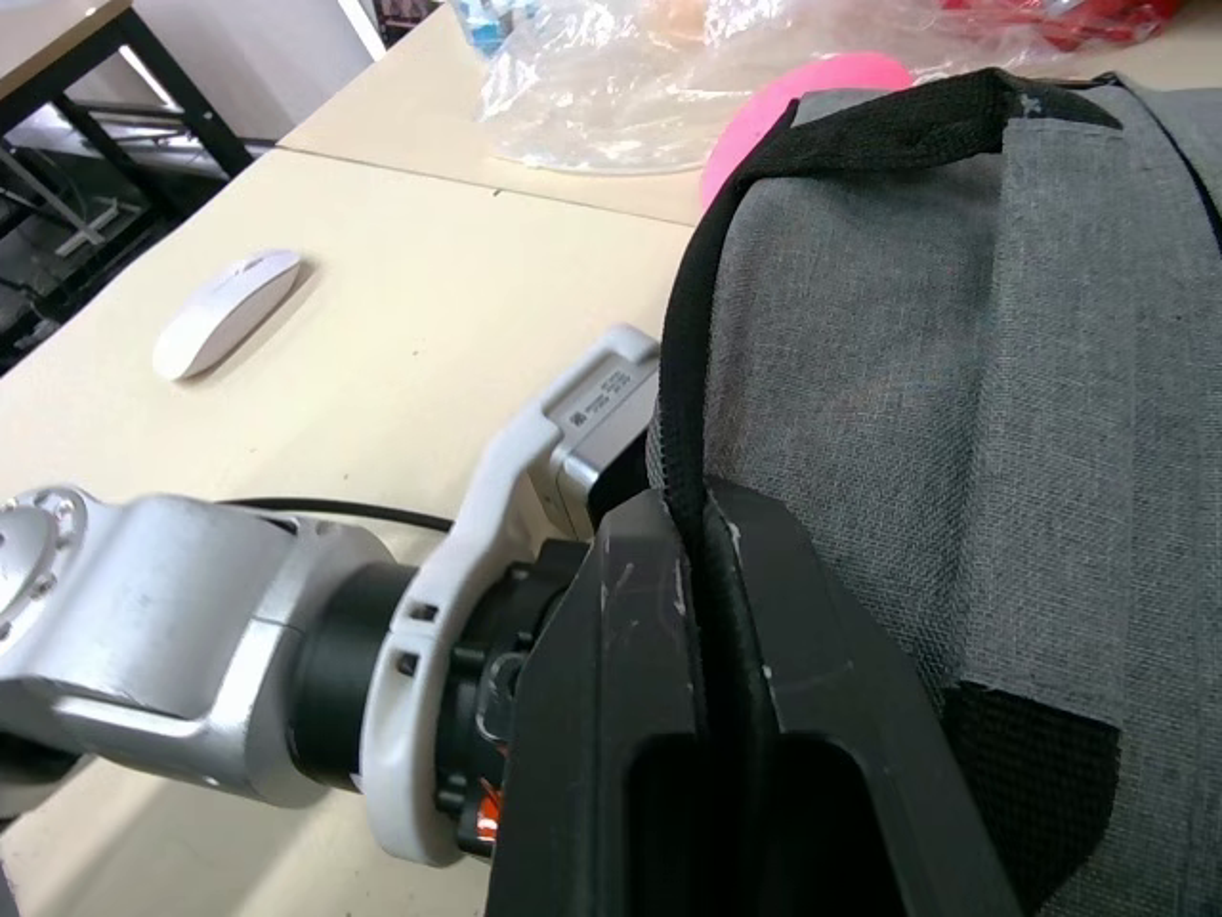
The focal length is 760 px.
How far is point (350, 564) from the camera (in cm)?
16.1
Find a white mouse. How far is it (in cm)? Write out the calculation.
Position in the image: (226, 306)
Edge pixels: (160, 374), (283, 251)
Size in the image = sqrt((283 - 160)^2 + (374 - 251)^2) = 174 px
Actual size: about 10.6 cm
Depth = focal length * actual size / size in the image = 760 * 10.6 / 174 = 46.3 cm
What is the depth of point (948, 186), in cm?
13.3
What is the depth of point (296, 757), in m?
0.14
